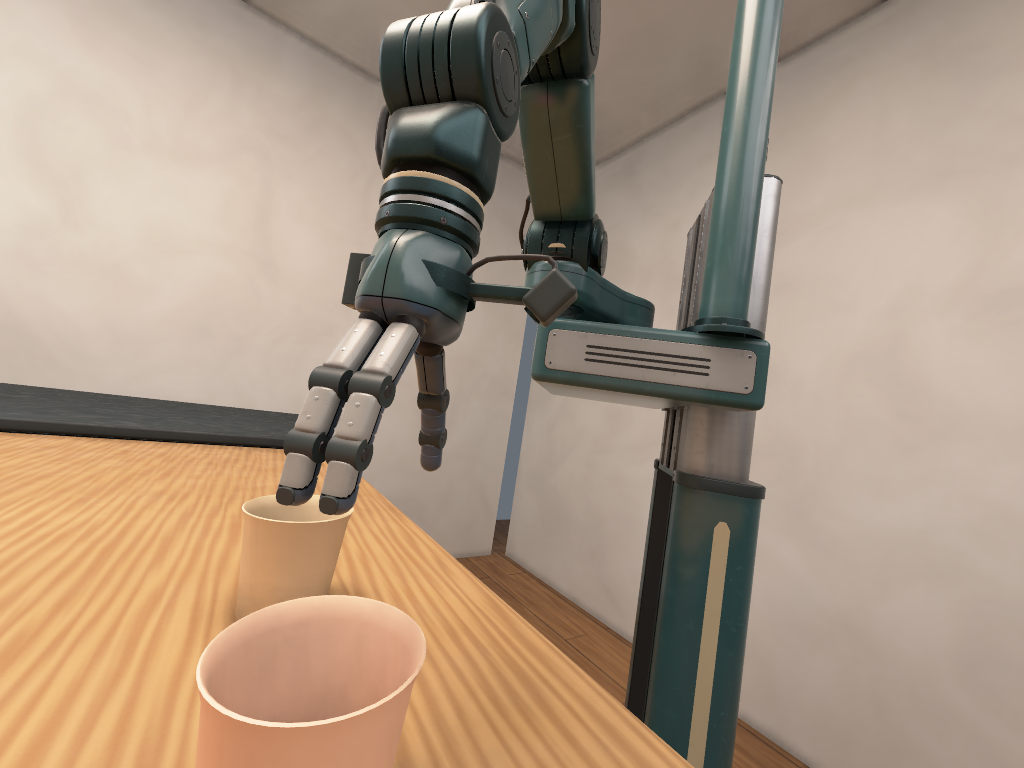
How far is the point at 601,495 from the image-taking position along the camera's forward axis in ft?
6.742

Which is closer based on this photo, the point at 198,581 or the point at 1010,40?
the point at 198,581

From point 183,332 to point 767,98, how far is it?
2.078 m

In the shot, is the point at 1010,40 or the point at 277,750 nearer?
the point at 277,750

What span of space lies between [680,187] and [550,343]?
1.919m

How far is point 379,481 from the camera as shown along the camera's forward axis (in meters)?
2.165

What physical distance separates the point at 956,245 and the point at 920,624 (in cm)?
107.2

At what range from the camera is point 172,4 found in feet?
5.334

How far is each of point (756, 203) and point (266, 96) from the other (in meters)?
2.244

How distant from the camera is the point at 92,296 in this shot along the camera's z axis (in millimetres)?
1523

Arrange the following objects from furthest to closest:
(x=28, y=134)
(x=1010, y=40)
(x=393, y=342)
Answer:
(x=28, y=134)
(x=1010, y=40)
(x=393, y=342)

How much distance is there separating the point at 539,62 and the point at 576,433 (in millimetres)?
2016

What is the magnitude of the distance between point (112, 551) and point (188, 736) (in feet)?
0.952

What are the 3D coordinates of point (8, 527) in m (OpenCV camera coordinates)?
(-0.522, 0.149, 0.413)

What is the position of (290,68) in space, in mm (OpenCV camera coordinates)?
(-1038, -1479, 1867)

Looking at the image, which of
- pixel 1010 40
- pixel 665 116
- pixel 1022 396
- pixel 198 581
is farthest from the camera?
pixel 665 116

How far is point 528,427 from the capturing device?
2.643m

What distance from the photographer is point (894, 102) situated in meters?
1.323

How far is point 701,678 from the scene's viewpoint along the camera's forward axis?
0.478m

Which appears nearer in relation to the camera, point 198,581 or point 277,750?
point 277,750

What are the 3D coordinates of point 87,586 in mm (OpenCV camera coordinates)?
(-354, 169, 332)

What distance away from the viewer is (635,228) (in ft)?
7.085

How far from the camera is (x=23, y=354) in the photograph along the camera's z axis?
1.429m
